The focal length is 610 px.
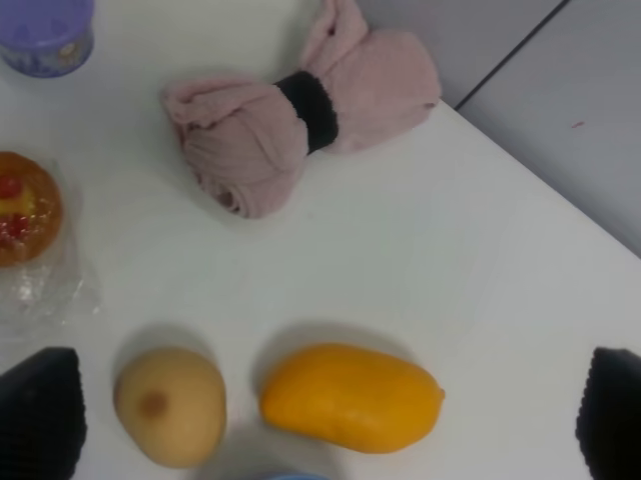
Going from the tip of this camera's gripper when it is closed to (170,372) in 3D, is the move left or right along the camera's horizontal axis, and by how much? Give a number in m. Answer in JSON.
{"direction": "left", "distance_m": 0.094}

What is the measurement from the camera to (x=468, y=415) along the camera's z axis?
0.45 metres

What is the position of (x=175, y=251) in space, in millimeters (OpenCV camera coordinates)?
(-104, 8, 434)

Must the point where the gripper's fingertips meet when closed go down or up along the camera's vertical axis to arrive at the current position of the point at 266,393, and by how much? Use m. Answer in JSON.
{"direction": "down", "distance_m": 0.068}

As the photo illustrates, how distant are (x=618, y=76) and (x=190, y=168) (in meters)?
0.30

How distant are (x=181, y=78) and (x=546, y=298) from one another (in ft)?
1.10

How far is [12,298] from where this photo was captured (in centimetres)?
39.6

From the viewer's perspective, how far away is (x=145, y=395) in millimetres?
361

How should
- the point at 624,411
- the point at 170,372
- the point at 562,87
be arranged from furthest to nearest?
the point at 562,87 → the point at 170,372 → the point at 624,411

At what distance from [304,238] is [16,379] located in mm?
361

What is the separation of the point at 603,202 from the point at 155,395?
0.39m

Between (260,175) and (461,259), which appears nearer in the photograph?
(260,175)

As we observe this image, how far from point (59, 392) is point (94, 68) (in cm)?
39.3

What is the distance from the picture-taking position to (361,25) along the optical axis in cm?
43.1

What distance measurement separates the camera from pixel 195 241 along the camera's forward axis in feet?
1.44

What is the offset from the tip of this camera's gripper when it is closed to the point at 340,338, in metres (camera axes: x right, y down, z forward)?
(0.010, 0.042, 0.327)

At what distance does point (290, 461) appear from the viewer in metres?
0.42

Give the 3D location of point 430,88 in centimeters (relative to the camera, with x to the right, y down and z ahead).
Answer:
(7.6, -10.8, 43.5)

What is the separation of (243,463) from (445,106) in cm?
32.6

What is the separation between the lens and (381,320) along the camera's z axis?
458 mm

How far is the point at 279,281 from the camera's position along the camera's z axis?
0.45m

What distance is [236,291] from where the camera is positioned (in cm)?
43.7

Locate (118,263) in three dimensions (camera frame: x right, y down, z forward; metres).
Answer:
(-0.140, 0.016, 0.422)

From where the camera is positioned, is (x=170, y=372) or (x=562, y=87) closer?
(x=170, y=372)

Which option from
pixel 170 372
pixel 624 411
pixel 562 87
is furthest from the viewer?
pixel 562 87

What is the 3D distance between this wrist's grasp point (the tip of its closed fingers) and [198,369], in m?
0.28

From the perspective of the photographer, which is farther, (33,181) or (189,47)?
(189,47)
